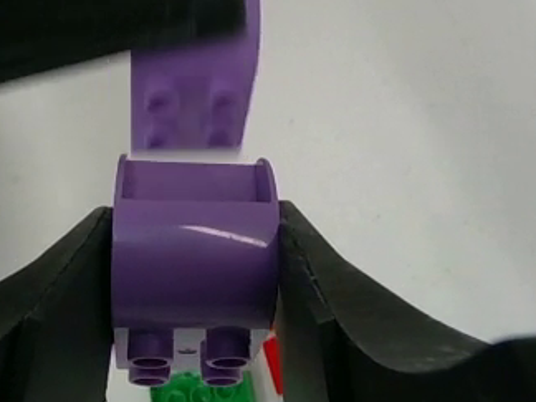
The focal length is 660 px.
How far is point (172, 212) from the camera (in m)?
0.125
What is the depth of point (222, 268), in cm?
12.3
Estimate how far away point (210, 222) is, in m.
0.125
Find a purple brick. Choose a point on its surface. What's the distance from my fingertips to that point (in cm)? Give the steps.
Where the fingertips would meet: pixel (197, 218), depth ≈ 14.9 cm
Purple brick: pixel (192, 88), depth ≈ 16.3 cm
Forward = object depth − fingertip depth = 16.3 − 14.9 = 1.4 cm
Right of the fingertips ≈ -0.2 cm
Down from the fingertips ≈ -3.0 cm
Distance = √(forward² + right² + down²) = √(1.4² + (-0.2)² + (-3.0)²) = 3.3 cm
